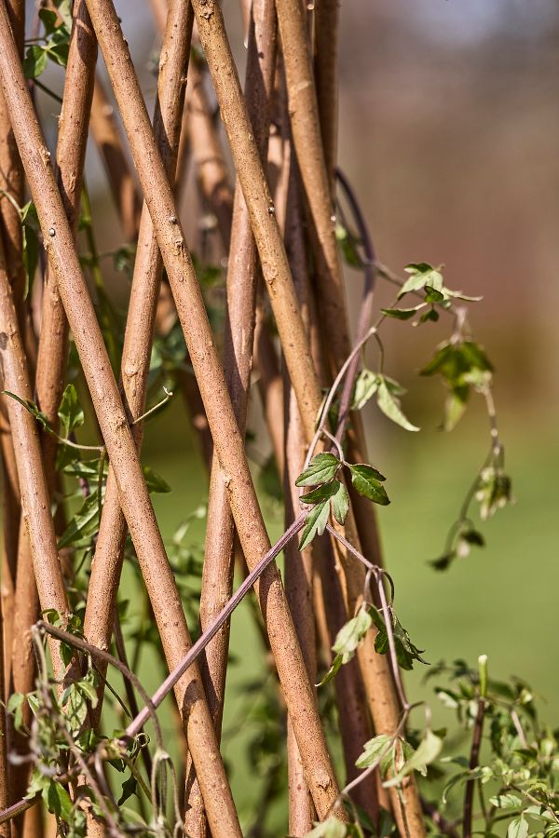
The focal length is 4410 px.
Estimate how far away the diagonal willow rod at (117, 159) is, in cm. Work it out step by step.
Opposite edges: (93, 91), (136, 235)
Actual span ≈ 8.3 cm
Apparent span = sqrt((136 - 93)^2 + (235 - 91)^2) = 150 px
Distance = focal length * actual span / apparent span = 4410 * 8.3 / 150 = 244.0 cm
